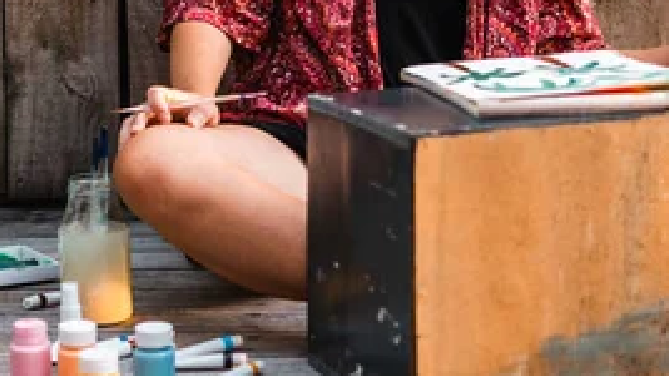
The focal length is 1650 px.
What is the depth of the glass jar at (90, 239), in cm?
230.3
